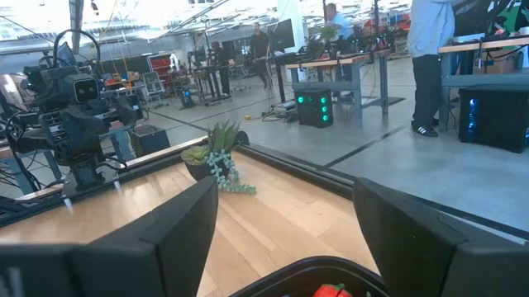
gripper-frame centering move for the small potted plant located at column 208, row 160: Left: 12 centimeters, down: 16 centimeters.
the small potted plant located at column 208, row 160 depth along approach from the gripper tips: 40 centimeters.
